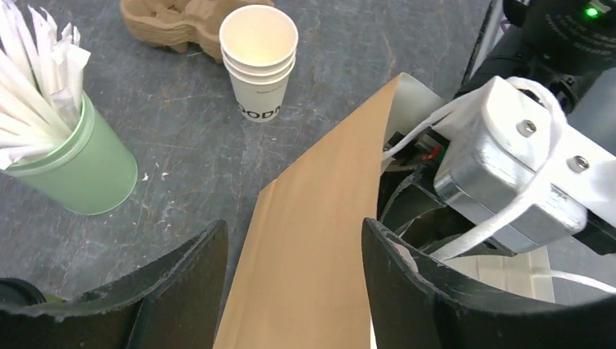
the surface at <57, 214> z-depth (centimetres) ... 44
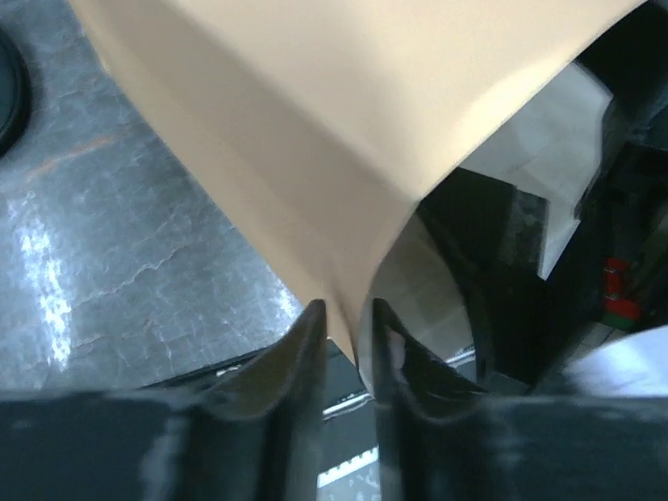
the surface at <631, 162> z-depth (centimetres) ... 12
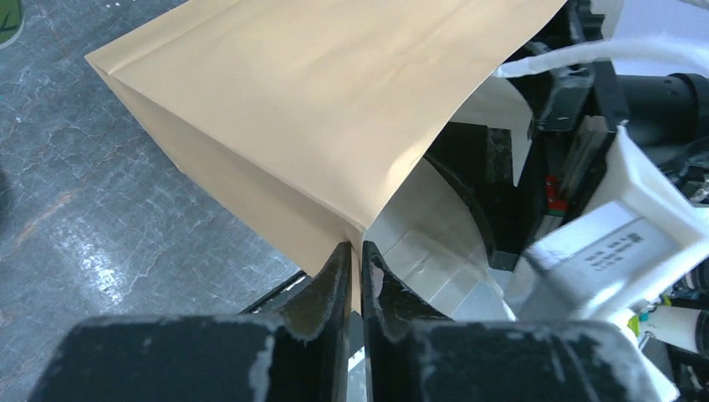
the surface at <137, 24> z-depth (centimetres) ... 31
